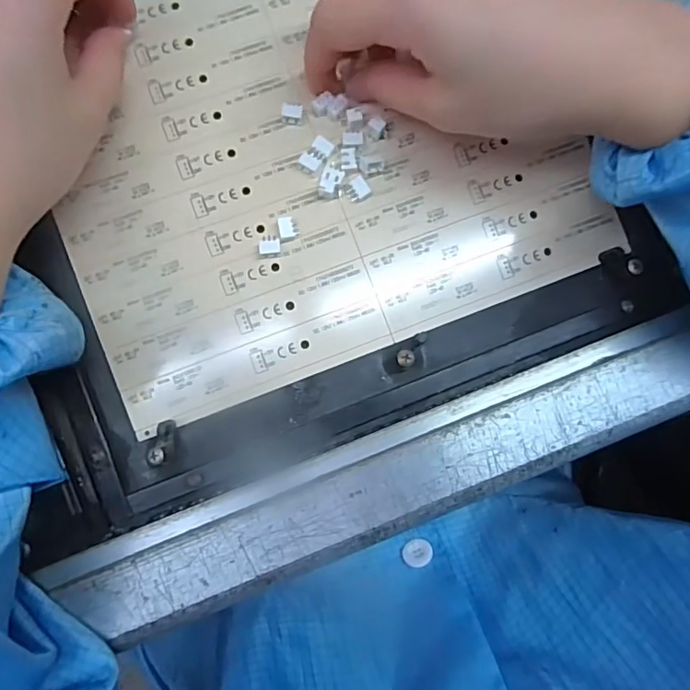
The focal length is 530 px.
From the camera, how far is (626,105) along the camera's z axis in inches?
7.42

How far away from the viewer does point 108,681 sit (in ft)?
0.712

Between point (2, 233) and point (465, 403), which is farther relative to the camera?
point (465, 403)

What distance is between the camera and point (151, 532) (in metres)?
0.244

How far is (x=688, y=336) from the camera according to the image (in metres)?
0.256

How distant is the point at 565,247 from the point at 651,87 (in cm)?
9.2

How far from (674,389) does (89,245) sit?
0.951 ft

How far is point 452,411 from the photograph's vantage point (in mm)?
253

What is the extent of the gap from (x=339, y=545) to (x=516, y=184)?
0.644ft

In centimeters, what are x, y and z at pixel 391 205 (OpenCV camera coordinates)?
(2.4, -6.9, 26.2)

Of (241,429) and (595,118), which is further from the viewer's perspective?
(241,429)

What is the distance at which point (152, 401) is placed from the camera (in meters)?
0.252

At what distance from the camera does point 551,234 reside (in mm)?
266

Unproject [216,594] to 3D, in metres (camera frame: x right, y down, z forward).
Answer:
(-0.057, 0.112, 0.238)

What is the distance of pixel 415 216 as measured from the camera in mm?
263

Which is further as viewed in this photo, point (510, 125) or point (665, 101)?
point (510, 125)

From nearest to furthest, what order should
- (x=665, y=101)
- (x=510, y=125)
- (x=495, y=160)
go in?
(x=665, y=101)
(x=510, y=125)
(x=495, y=160)

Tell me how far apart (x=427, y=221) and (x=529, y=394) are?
0.098m

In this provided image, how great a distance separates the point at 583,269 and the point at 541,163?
0.190 ft

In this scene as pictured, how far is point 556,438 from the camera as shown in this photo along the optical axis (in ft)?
0.815

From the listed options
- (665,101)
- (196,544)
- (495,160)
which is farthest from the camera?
(495,160)

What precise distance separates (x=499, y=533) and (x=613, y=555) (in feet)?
0.279

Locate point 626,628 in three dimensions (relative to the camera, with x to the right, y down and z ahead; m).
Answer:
(0.134, 0.135, 0.246)
